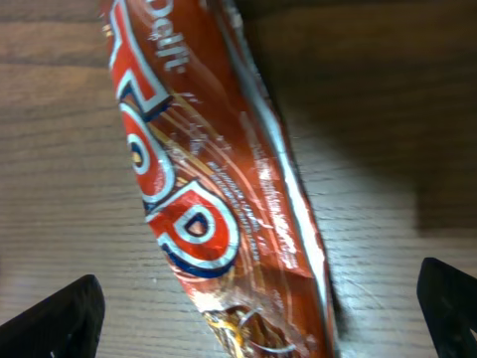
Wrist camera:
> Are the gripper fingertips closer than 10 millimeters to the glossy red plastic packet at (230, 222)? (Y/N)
N
